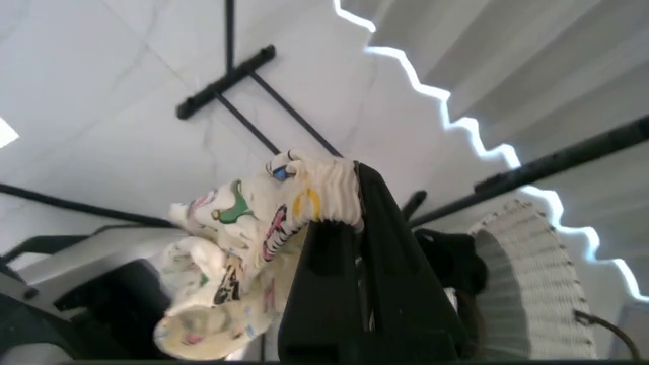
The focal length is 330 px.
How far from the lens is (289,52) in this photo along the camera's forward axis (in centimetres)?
116.8

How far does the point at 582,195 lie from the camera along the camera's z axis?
1.140 meters

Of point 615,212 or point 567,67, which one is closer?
point 567,67

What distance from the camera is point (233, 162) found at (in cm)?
99.5

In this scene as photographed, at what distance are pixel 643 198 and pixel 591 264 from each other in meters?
0.370

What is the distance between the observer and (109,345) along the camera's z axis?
423mm

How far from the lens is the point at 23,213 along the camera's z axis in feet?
2.660

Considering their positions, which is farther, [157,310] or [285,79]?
[285,79]

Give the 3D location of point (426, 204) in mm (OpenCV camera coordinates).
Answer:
(361, 71, 1137)

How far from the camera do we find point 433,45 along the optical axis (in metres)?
1.142

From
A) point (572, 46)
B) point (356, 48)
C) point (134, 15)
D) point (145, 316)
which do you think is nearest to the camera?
point (145, 316)

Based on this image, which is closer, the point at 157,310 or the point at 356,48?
the point at 157,310

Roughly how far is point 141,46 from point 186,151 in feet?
1.261

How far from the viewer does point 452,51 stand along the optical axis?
109.8cm

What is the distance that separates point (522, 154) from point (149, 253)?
1226mm

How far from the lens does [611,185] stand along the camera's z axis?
3.420 ft

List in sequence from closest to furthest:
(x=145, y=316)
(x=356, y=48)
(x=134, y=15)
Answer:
(x=145, y=316) < (x=134, y=15) < (x=356, y=48)

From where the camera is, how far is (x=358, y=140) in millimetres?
1140

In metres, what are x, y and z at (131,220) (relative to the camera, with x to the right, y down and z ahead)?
(-0.511, 0.098, 0.873)

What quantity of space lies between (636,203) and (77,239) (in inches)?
60.01

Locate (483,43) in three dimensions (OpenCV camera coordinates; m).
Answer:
(0.510, -0.446, 1.029)

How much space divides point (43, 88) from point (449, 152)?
1308 mm

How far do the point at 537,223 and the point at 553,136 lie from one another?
0.525 metres
